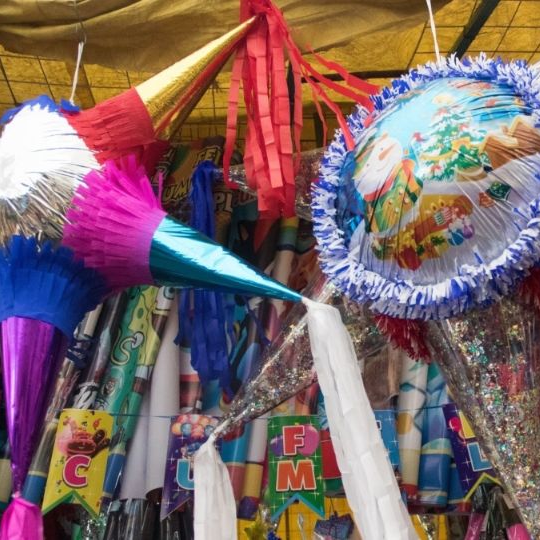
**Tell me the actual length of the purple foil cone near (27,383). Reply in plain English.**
The overall length of the purple foil cone near (27,383) works out to 0.27 m.

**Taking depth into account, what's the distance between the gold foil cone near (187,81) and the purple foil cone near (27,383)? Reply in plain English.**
Between the gold foil cone near (187,81) and the purple foil cone near (27,383), the distance is 0.57 m.

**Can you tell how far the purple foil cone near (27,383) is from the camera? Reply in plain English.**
The purple foil cone near (27,383) has a depth from the camera of 2.04 m.

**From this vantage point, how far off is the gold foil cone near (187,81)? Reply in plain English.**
The gold foil cone near (187,81) sits 2.23 m from the camera.

